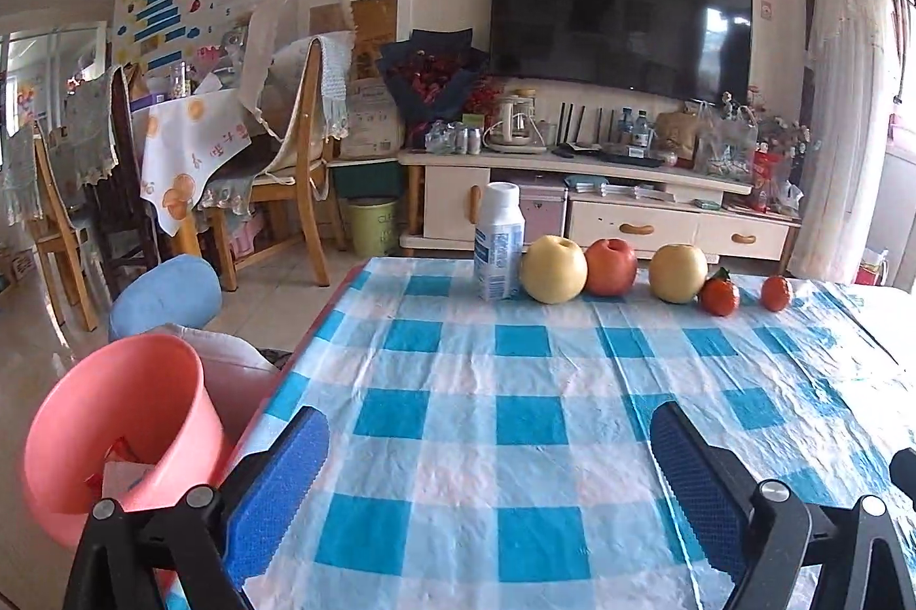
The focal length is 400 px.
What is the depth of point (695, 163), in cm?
151.1
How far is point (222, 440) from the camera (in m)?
0.264
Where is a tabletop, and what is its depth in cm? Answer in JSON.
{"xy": [522, 388], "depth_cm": 34.9}
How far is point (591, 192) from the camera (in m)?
1.499
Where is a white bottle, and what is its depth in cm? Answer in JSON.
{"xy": [499, 243], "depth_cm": 44.9}
